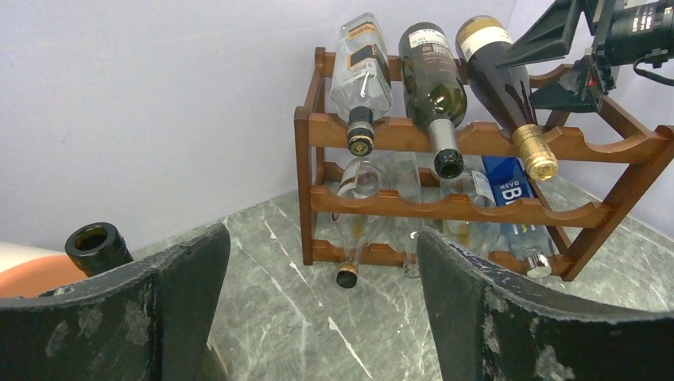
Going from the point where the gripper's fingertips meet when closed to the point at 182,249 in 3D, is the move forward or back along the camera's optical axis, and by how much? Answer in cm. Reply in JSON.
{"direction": "back", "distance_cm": 4.0}

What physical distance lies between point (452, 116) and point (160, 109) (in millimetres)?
395

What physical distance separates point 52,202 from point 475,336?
0.575 metres

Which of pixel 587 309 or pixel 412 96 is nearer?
pixel 587 309

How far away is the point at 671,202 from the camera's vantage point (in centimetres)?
63.8

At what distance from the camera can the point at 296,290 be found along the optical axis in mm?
519

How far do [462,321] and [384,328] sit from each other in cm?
41.1

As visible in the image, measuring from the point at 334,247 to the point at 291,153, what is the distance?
206mm

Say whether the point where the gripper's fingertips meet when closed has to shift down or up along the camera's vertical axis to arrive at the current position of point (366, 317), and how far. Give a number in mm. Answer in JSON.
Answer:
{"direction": "down", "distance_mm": 161}

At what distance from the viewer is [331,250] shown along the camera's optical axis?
0.541m

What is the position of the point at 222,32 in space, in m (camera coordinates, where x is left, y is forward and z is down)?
(0.157, 0.474, -0.223)

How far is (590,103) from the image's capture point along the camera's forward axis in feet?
1.332

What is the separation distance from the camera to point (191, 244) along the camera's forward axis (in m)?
0.114

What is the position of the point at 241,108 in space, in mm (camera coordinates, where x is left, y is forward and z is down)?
(151, 548, -135)

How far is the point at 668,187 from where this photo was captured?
0.634m

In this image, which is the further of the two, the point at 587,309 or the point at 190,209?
the point at 190,209

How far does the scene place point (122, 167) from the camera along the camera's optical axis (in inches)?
19.49

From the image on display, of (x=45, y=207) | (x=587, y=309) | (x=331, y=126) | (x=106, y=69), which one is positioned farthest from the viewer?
(x=45, y=207)

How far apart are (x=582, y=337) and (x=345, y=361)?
1.437ft

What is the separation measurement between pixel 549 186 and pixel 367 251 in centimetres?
44.9

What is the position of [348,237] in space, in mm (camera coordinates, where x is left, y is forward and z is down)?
(-21, 575, 75)

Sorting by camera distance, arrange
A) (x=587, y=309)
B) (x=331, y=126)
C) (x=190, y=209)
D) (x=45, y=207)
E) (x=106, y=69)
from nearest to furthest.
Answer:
(x=587, y=309) < (x=331, y=126) < (x=106, y=69) < (x=45, y=207) < (x=190, y=209)

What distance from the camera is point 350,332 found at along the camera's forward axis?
0.472 meters

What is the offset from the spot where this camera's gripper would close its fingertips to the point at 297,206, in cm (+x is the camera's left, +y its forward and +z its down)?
(6.7, 50.9, 0.9)

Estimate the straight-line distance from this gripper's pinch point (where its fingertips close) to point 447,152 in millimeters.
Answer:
238

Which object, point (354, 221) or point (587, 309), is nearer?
point (587, 309)

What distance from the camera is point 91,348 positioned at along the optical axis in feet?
0.216
